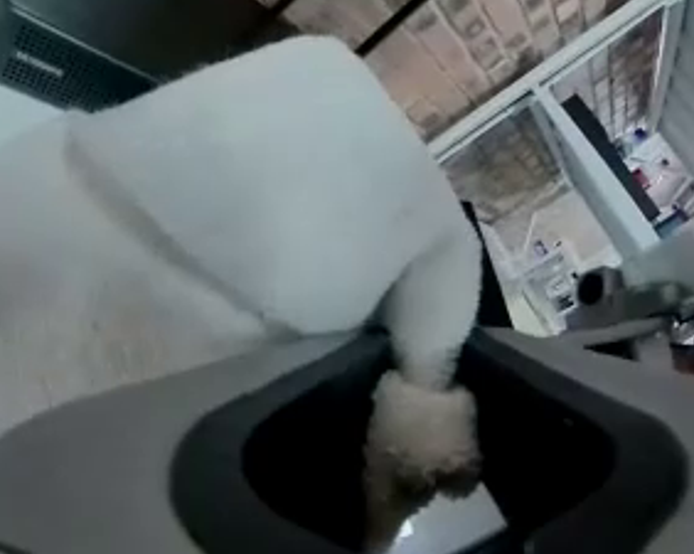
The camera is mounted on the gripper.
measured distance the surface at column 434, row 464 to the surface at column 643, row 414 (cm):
6.0
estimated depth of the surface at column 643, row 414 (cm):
5.9
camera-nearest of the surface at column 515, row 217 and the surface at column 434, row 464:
surface at column 434, row 464
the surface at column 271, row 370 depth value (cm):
9.5
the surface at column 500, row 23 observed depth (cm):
49.9
